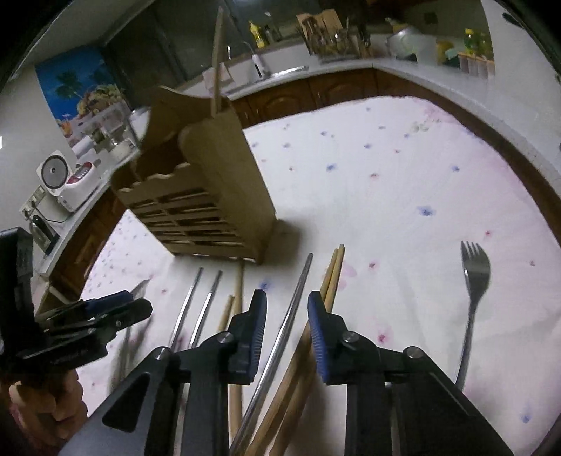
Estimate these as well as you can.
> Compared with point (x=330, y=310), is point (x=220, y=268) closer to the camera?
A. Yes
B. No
B
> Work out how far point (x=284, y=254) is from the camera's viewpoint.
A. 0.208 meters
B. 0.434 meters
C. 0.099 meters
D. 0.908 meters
A
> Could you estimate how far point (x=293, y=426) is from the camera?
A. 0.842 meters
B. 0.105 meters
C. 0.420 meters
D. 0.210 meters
B
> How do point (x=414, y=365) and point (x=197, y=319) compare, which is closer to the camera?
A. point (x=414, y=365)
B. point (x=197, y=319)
A
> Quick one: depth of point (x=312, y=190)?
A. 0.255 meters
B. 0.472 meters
A
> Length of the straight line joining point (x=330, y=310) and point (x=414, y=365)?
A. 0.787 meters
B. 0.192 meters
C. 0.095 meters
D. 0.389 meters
C
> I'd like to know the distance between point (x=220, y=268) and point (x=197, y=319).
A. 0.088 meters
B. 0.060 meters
B
